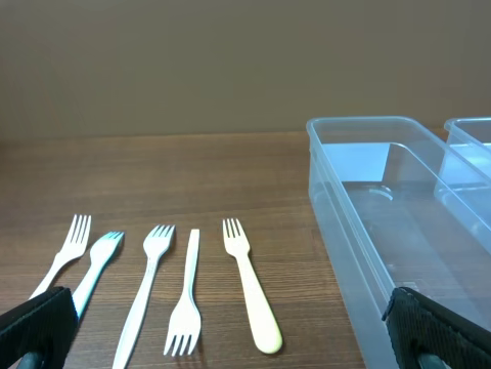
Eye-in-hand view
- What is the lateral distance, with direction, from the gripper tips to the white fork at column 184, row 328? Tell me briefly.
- Approximately 4.1 cm left.
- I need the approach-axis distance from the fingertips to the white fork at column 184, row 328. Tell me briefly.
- 12.4 cm in the pointing direction.
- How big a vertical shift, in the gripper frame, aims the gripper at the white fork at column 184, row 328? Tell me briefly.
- 15.6 cm down in the tool frame.
